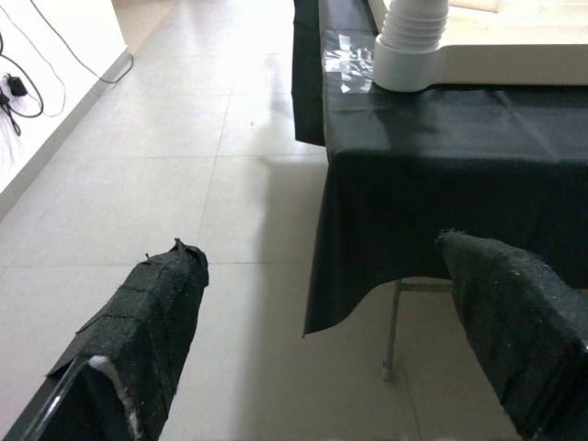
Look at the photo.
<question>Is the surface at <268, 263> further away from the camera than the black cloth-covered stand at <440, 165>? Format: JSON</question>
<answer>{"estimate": true}</answer>
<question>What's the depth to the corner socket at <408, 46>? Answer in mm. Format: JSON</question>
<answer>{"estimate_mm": 309}</answer>
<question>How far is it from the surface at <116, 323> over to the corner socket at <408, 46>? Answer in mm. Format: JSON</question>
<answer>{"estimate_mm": 318}</answer>
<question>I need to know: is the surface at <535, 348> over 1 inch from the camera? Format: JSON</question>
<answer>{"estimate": true}</answer>
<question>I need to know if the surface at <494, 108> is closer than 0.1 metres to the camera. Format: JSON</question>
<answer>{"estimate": false}</answer>
